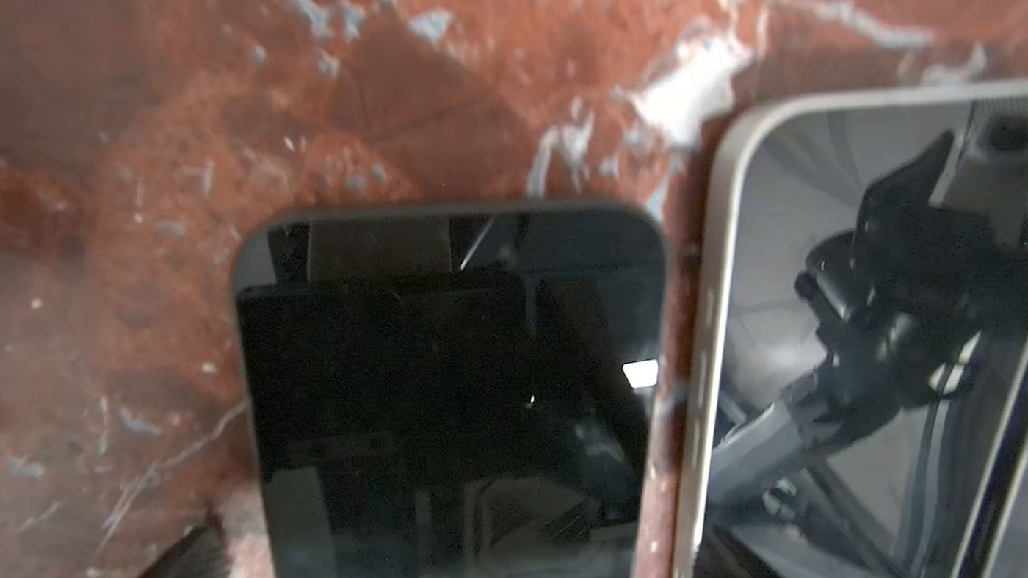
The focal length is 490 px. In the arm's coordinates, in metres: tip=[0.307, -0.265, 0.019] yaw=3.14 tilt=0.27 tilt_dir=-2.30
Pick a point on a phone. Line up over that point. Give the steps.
Phone: pixel (441, 432)
Where the gripper would land: (455, 543)
Error right in the image ≈ -0.002 m
Error up in the image ≈ 0.024 m
Image right, in the arm's axes = (cos(yaw), sin(yaw)) = (cos(3.14), sin(3.14)) = (-1.000, 0.002)
Image up, in the arm's axes = (-sin(yaw), cos(yaw)) = (-0.002, -1.000)
Move = error right × image right + error up × image up = -0.002 × (-1.000, 0.002) + 0.024 × (-0.002, -1.000) = (0.002, -0.024) m
Target = tip + move = (0.307, -0.265) + (0.002, -0.024) = (0.309, -0.289) m
Distance to move = √(0.002² + (-0.024)²) = 0.024 m
Lined up before moving (within 0.02 m)? 0.024 ≥ 0.02, so no
